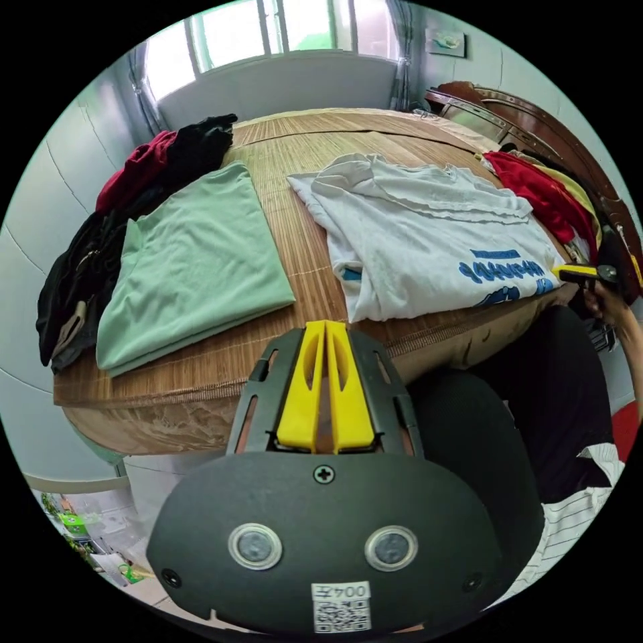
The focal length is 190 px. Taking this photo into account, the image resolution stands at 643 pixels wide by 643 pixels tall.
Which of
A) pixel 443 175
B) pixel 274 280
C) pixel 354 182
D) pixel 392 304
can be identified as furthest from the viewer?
pixel 443 175

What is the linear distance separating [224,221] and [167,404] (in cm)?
31.0

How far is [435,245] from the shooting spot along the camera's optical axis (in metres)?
0.223

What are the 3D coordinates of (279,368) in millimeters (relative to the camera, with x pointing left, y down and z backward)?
(20, 20, -87)

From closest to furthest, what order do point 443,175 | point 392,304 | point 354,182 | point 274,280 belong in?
1. point 392,304
2. point 274,280
3. point 354,182
4. point 443,175

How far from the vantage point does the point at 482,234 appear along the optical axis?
0.836 ft

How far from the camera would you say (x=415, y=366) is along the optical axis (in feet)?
0.693

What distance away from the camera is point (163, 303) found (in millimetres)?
218

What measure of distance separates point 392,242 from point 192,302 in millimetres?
273

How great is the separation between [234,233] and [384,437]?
0.327 meters

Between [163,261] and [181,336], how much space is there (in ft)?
0.581

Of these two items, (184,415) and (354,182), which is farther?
(354,182)

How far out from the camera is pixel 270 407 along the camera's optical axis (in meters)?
0.070

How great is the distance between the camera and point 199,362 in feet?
0.641

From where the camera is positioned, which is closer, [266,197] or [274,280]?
[274,280]

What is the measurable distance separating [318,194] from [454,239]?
23.2 cm

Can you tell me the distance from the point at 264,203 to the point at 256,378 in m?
0.353

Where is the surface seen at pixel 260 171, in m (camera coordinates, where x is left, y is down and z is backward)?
(0.159, -0.398, -0.373)

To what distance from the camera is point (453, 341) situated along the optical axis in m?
0.204

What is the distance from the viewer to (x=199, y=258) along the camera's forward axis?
25.3 cm

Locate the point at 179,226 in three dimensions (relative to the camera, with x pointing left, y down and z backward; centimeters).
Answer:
(28.8, -20.2, -28.3)

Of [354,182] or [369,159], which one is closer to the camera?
[354,182]

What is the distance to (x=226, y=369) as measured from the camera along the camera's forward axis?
19.1cm
